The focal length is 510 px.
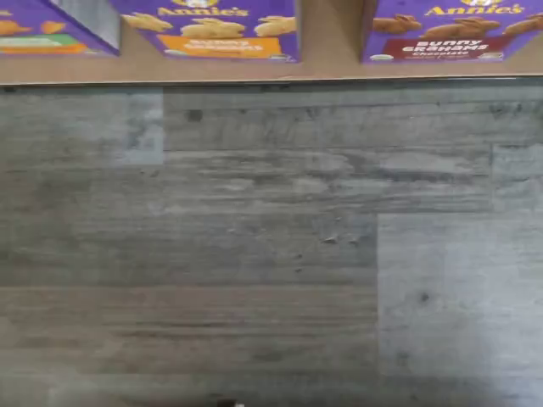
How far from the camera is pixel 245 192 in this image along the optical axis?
592 millimetres

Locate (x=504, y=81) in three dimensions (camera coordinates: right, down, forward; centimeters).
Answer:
(25.0, -14.5, 57.1)

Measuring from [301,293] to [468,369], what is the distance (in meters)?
0.20

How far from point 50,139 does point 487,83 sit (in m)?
0.51

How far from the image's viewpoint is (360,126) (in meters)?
0.58

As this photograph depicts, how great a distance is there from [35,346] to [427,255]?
472 mm

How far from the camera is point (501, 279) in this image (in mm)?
574

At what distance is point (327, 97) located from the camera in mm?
585

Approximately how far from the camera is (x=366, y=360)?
586mm

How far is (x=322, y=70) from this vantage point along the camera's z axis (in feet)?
1.70

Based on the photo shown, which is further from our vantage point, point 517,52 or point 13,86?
point 13,86

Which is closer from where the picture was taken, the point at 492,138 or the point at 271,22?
the point at 271,22

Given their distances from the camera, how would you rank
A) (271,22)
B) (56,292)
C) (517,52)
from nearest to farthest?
(271,22)
(517,52)
(56,292)

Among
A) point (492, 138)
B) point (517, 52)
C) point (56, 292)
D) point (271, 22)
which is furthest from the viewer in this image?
point (56, 292)

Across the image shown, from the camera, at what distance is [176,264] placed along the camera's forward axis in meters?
0.60

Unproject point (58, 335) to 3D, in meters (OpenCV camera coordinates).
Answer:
(-0.261, 0.145, 0.611)

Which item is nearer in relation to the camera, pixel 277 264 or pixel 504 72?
pixel 504 72

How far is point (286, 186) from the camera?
0.59m

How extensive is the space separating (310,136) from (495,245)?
23.9cm

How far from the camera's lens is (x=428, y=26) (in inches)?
15.65

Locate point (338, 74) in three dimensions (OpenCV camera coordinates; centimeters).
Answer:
(6.1, -14.0, 51.7)

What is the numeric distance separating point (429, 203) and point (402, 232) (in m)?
0.04

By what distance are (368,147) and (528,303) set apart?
0.25 metres
